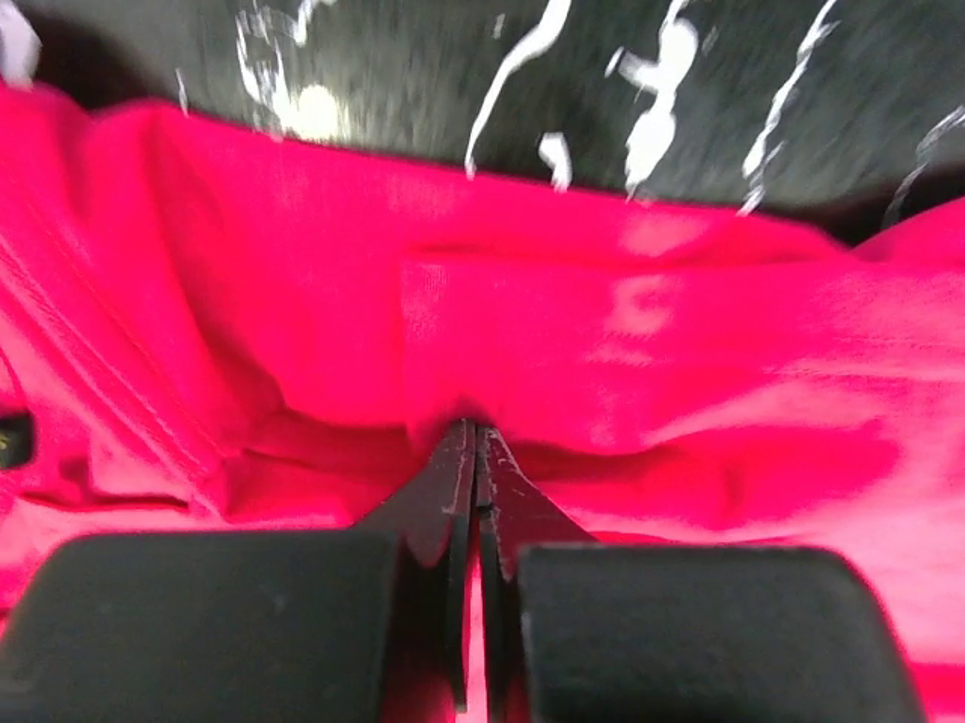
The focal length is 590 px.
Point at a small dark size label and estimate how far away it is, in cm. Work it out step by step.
Pixel: (18, 425)
Edge pixels: (17, 414), (17, 467)
Size in pixels = 467 − 414 = 53 px
Actual size ≈ 1.4 cm
Distance from the camera = focal length × actual size ÷ size in pixels = 590 × 1.4 ÷ 53 = 15.6 cm
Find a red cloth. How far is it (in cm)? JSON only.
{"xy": [249, 323], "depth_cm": 14.0}
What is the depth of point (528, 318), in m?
0.138
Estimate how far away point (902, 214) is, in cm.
13.0
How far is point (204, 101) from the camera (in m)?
0.118
